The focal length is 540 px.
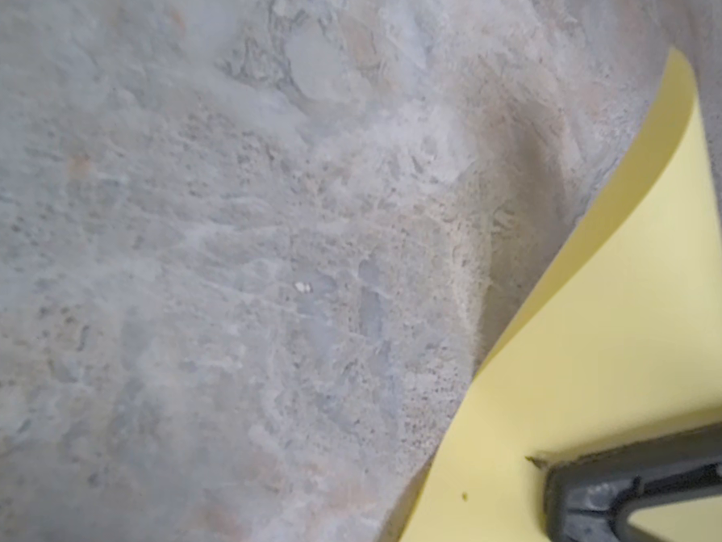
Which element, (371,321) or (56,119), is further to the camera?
(371,321)

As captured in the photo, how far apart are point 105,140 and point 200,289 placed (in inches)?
0.85

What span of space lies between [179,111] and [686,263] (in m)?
0.095

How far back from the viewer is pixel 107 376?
0.071 meters

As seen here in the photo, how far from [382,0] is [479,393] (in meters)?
0.070

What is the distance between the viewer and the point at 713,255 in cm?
10.8

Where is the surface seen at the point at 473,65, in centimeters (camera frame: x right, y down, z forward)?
(2.2, -3.7, 11.3)

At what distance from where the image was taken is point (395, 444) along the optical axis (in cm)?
9.2

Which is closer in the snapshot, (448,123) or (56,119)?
(56,119)

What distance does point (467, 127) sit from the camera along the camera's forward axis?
4.34 inches

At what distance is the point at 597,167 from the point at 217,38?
0.298 feet

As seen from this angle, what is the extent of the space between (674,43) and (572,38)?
0.152 feet

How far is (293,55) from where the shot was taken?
0.091 m

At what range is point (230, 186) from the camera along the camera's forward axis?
0.083m

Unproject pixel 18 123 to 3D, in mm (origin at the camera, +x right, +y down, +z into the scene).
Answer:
(-42, -16, 70)

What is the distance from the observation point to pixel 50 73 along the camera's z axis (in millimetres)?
73

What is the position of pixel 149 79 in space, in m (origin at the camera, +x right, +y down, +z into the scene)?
(-0.029, -0.024, 0.079)

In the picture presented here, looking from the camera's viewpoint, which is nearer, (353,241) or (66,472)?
(66,472)

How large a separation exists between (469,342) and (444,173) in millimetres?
31

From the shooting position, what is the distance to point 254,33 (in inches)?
3.48

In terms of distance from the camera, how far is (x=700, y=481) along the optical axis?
0.325 feet
